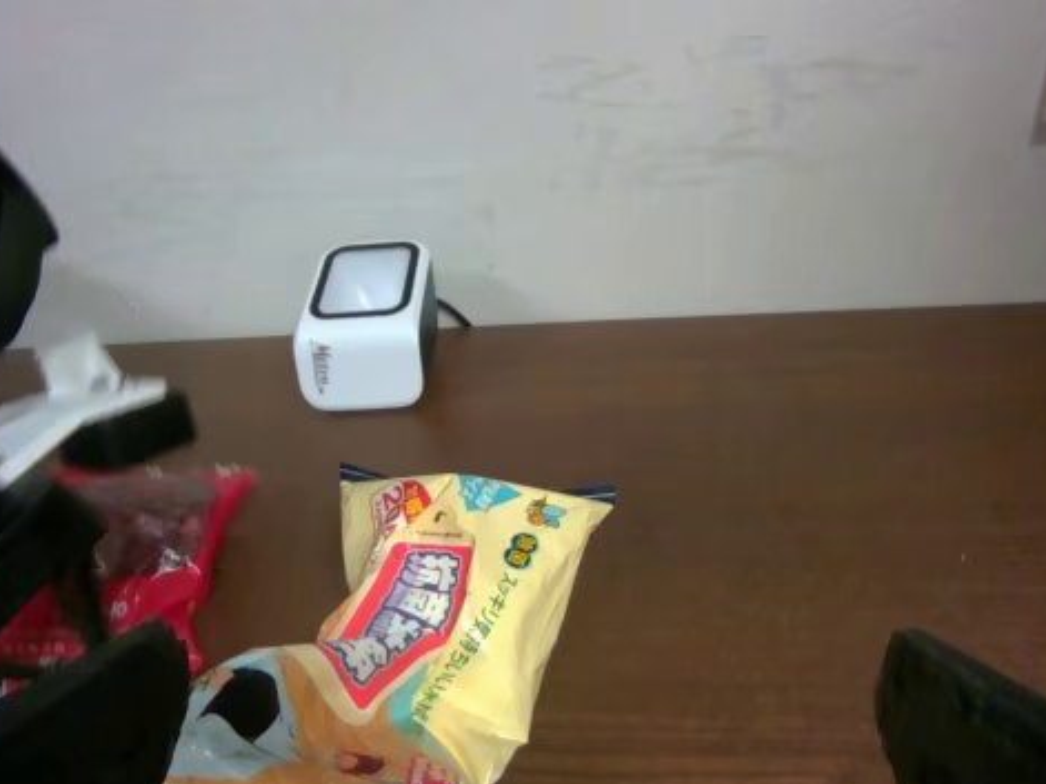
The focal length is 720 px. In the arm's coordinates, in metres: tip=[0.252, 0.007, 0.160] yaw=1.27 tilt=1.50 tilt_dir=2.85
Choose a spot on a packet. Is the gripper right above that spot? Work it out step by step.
Packet: at (405, 656)
Where the gripper would land: below the picture
Gap right in the picture ≈ -0.057 m
Gap up in the picture ≈ 0.116 m
Picture right, in the arm's axes = (cos(yaw), sin(yaw)) = (cos(1.27), sin(1.27)) = (0.296, 0.955)
Picture up, in the arm's axes = (-sin(yaw), cos(yaw)) = (-0.955, 0.296)
Move = gap right × picture right + gap up × picture up = -0.057 × (0.296, 0.955) + 0.116 × (-0.955, 0.296) = (-0.128, -0.020) m
New position = tip + move = (0.252, 0.007) + (-0.128, -0.020) = (0.124, -0.013) m
Distance to move = √((-0.128)² + (-0.020)²) = 0.130 m
Lined up (within 0.02 m)? 0.130 ≥ 0.02, so no
